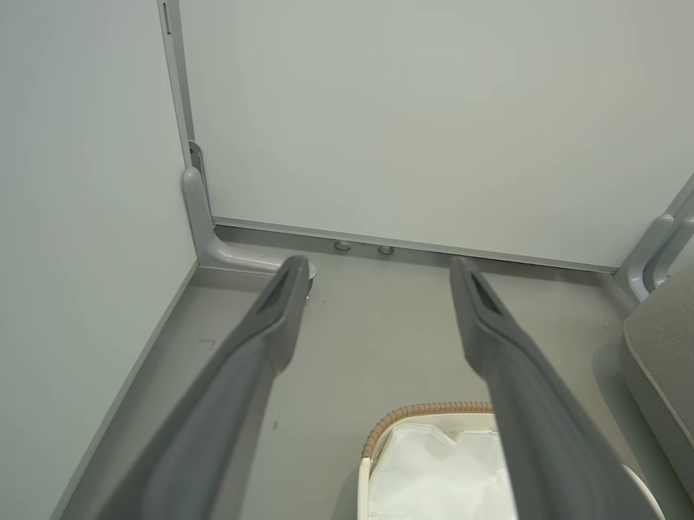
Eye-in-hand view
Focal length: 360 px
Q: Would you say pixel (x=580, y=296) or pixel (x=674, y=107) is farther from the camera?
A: Pixel (x=580, y=296)
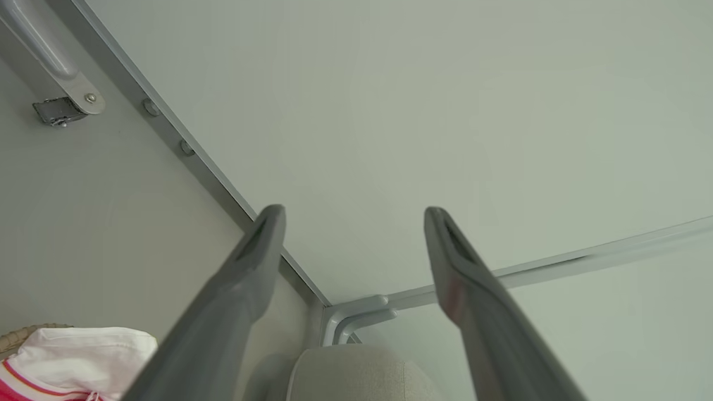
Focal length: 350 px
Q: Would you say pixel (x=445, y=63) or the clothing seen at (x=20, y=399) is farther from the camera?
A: Pixel (x=445, y=63)
